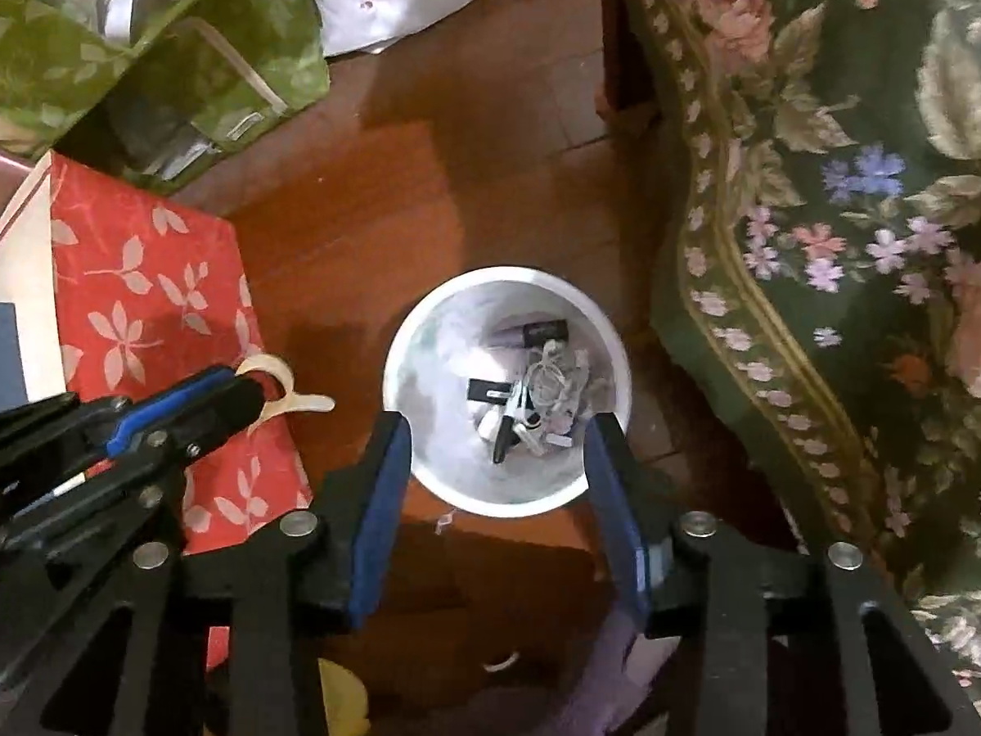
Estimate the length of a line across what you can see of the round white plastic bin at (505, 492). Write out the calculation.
Real size ≈ 18.8 cm
Edges: (459, 276), (560, 506)
Size in the image = sqrt((560 - 459)^2 + (506 - 276)^2) = 251 px
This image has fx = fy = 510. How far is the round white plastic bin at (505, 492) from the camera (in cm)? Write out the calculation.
Distance from the camera = focal length * real size / size in the image = 510 * 18.8 / 251 = 38.2 cm
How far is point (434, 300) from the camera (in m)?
0.39
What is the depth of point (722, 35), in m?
0.17
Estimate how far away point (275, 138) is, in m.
0.67
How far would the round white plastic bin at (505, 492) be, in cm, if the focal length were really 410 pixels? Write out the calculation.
Distance from the camera = focal length * real size / size in the image = 410 * 18.8 / 251 = 30.7 cm
